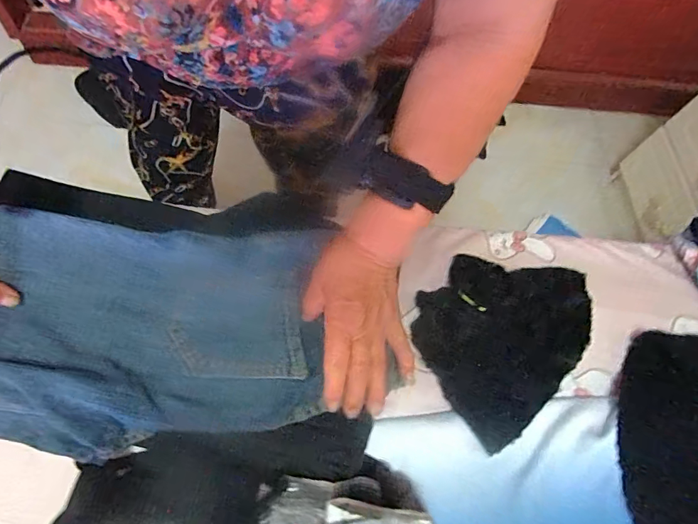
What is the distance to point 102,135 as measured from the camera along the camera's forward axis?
1163 mm

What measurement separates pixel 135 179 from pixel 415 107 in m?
1.13

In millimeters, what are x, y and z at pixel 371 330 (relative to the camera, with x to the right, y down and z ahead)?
(18, 60, 380)

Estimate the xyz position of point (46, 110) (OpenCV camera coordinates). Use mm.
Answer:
(-805, -401, 1046)

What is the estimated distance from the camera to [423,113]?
0.34 metres

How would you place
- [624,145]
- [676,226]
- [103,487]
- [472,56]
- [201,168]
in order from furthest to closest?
[624,145], [676,226], [201,168], [103,487], [472,56]

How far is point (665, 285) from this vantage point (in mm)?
600

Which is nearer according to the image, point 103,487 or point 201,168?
point 103,487

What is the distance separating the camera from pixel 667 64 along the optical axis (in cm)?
121.2

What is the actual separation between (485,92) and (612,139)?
121.2 cm

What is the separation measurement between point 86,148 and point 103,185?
10.8cm

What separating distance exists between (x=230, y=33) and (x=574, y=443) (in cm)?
49.6

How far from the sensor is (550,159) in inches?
54.43

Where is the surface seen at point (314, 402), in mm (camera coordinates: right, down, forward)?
(-35, 133, 402)

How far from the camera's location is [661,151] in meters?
1.16

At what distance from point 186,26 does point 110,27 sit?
0.149ft

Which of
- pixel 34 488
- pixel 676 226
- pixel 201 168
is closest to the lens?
pixel 34 488

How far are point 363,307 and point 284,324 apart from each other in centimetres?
10.2

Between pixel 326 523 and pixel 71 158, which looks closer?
pixel 326 523

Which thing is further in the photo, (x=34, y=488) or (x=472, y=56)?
(x=34, y=488)

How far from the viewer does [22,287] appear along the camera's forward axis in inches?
14.84

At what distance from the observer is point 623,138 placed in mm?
1313

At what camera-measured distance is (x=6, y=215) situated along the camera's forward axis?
378mm
